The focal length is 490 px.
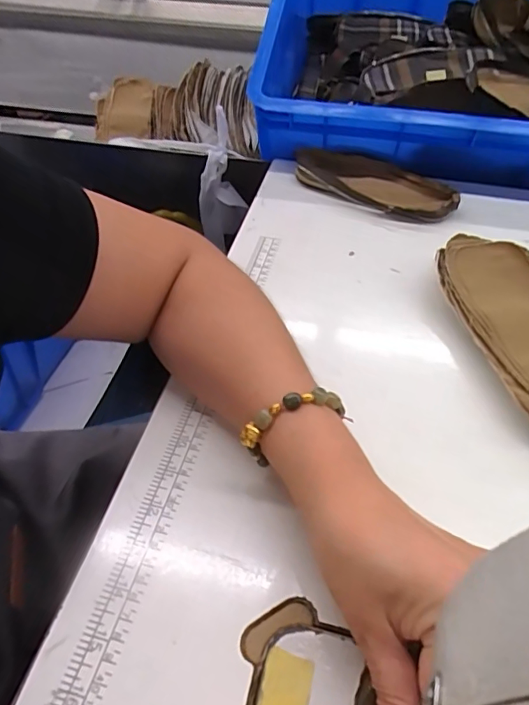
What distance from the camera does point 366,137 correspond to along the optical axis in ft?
1.888

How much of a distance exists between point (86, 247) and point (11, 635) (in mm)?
285

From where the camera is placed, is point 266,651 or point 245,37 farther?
point 245,37

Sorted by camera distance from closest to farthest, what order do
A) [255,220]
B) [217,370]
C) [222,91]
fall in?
1. [217,370]
2. [255,220]
3. [222,91]

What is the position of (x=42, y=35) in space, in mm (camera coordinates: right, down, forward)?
(-405, -579, 898)

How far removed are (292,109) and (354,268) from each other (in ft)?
0.694

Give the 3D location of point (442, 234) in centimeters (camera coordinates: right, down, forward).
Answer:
(18.7, -12.3, 51.6)

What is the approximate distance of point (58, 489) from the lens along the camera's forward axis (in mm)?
457

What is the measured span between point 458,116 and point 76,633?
571 mm

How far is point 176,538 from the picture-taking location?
298 millimetres

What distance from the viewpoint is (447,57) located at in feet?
2.054

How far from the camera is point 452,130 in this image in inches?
21.28

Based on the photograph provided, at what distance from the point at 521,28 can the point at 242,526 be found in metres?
0.723

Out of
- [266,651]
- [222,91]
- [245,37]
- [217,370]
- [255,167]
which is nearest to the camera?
[266,651]

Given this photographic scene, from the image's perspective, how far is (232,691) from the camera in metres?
0.247

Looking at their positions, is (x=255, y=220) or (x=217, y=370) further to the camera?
(x=255, y=220)

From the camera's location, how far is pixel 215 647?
0.851 ft

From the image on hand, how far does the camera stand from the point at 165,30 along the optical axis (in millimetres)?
877

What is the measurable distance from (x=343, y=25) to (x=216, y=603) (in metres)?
0.770

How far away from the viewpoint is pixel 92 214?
0.309 meters

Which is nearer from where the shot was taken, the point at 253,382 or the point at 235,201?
the point at 253,382

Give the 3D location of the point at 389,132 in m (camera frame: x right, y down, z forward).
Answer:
(0.142, -0.250, 0.559)

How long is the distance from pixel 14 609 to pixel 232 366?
10.06 inches
